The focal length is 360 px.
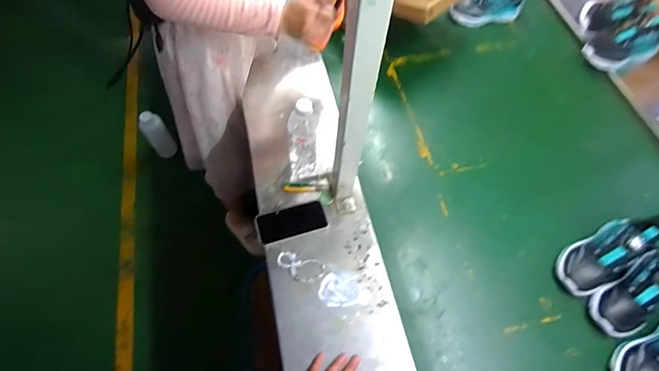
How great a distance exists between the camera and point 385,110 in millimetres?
948

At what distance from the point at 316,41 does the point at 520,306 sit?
0.68 metres

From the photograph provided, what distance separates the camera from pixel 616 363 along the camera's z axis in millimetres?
676

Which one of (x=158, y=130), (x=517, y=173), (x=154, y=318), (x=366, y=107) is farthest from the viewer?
(x=158, y=130)

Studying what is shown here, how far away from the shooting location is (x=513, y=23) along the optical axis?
1128 millimetres

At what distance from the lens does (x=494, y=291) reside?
2.486 ft

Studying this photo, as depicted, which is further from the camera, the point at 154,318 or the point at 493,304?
the point at 154,318

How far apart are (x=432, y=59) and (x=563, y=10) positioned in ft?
1.47

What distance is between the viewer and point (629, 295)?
69.3 centimetres

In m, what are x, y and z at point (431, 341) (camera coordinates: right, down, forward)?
(0.200, 0.306, 0.705)

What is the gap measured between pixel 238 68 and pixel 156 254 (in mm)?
884

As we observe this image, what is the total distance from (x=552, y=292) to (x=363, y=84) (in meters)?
0.61

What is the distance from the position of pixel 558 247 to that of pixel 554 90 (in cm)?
47.0

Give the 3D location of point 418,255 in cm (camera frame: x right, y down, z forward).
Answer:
(19.5, 15.4, 78.9)

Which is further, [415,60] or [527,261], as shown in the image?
[415,60]

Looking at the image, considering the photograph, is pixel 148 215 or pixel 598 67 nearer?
pixel 598 67

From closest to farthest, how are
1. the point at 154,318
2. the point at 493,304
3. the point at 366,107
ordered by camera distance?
the point at 366,107 → the point at 493,304 → the point at 154,318

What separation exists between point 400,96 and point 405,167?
0.21 meters

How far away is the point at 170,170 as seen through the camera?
1495 mm

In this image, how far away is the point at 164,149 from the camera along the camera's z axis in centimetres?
161.0

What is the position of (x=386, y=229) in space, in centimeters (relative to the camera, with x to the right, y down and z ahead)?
(12.8, 10.0, 81.0)

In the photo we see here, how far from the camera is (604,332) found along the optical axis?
69.4cm

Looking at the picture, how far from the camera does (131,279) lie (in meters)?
1.39
